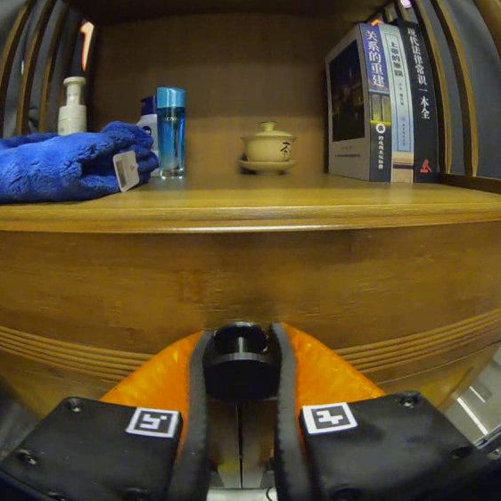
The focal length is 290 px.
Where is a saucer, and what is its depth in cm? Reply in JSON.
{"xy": [264, 168], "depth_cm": 42.5}
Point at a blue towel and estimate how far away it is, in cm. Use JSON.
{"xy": [42, 168], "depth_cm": 16.0}
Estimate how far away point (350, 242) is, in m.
0.163
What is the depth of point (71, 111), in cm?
35.8
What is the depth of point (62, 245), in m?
0.152
